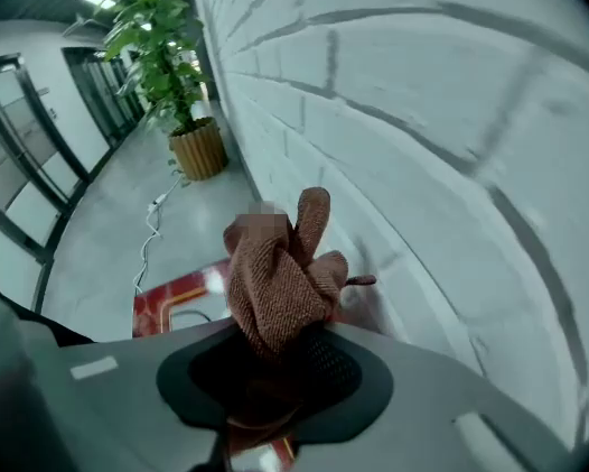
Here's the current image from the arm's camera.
Q1. how far away is the brown cloth seen at x=281, y=277 from the camera in this shot
In cm, please.
A1. 9.0

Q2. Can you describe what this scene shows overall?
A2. The view looks down a corridor with a pale floor, a brick wall on the right and dark-framed glass panels on the left. A leafy potted plant stands further along, with a cable on the floor near it. In the foreground, the gripper is at a bunched-up piece of fabric above a patterned item on the floor.

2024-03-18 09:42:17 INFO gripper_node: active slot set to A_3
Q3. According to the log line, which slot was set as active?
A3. The active slot was set to A_3.

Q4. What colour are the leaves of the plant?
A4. The leaves are green.

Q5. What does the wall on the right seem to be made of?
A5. Painted bricks or blocks.

